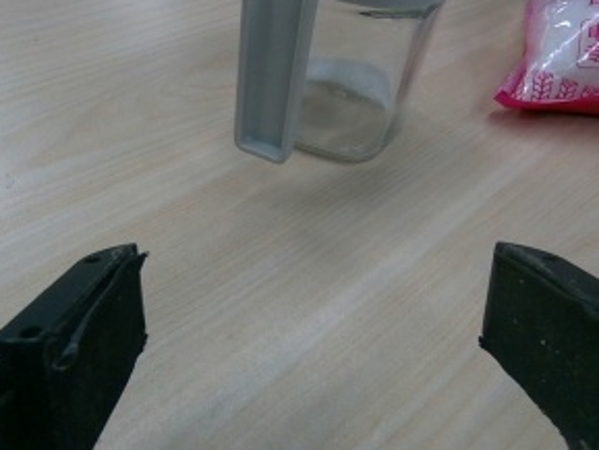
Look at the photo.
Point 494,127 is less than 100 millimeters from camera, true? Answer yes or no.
No

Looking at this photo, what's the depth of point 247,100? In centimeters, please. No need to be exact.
17 centimeters

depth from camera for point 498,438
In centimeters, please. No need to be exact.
12 centimeters

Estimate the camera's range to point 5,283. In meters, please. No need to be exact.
0.14 meters

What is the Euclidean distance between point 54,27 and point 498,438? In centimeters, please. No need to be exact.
30 centimeters

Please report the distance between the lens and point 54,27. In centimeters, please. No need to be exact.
26 centimeters

